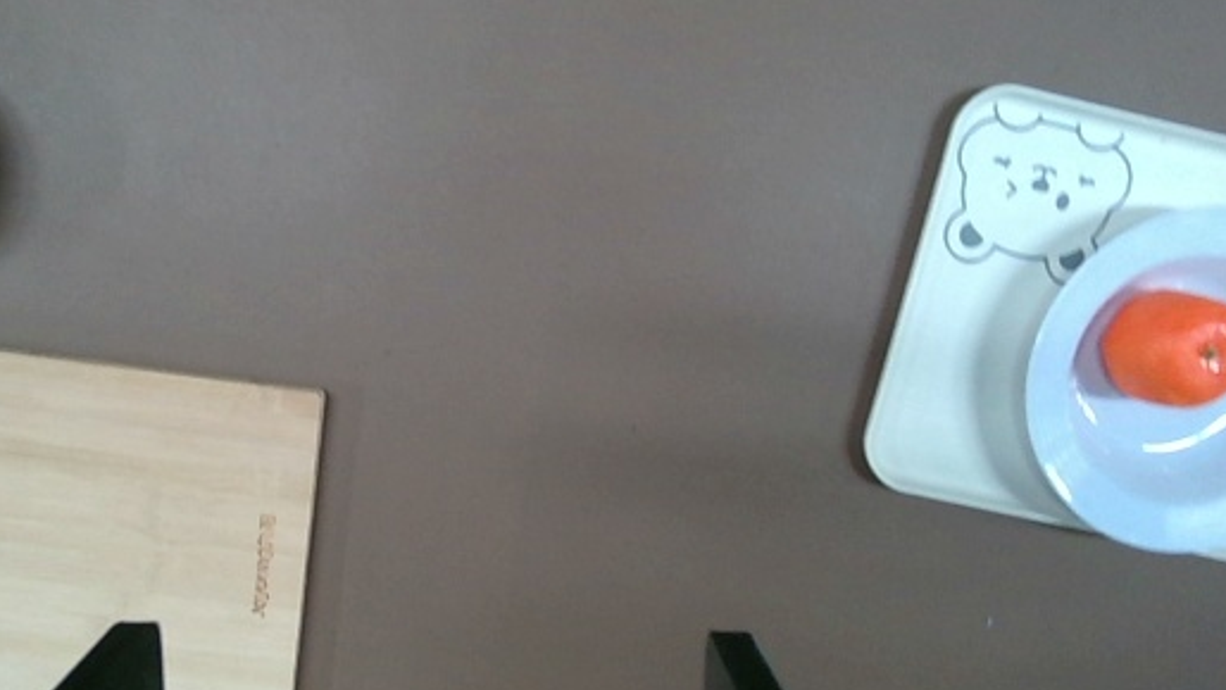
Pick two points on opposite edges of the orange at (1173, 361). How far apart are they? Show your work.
Physical size ≈ 7.0 cm
Edge pixels: (1173, 291), (1173, 403)
Size in pixels = 403 - 291 = 112 px
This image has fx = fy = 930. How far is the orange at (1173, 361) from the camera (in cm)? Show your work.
Depth = focal length × physical size / size in pixels = 930 × 7.0 / 112 = 58.1 cm
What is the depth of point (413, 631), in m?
0.621
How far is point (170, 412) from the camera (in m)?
0.584
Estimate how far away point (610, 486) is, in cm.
61.2
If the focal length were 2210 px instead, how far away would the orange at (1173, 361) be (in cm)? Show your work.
Depth = focal length × physical size / size in pixels = 2210 × 7.0 / 112 = 138.1 cm
